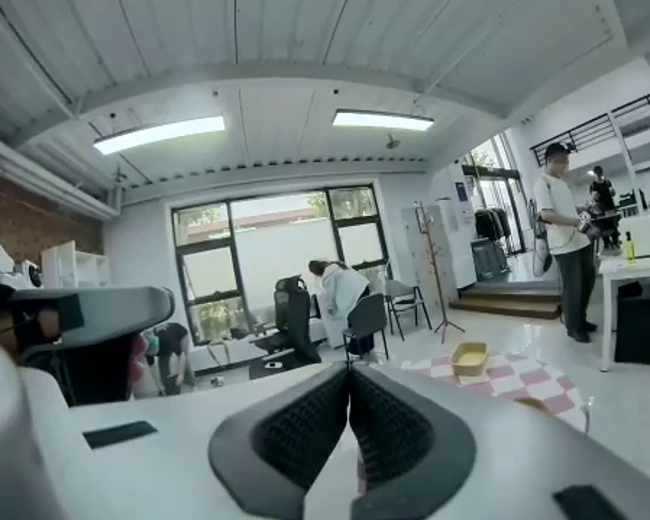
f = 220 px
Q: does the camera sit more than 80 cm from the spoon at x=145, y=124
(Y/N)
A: This photo doesn't show any spoon.
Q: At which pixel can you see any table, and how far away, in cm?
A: x=526, y=383, 42 cm
